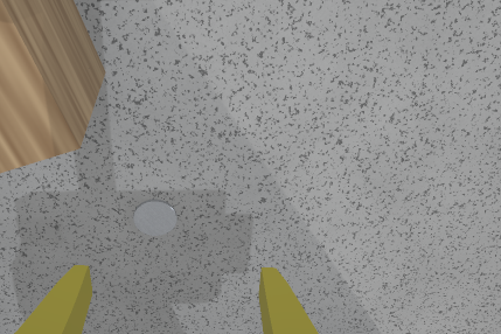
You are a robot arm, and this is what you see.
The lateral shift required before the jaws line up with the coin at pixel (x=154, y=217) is 0.4 in to the left.
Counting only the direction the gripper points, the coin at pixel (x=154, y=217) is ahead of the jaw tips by 1.3 in.
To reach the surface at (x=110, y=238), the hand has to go left.
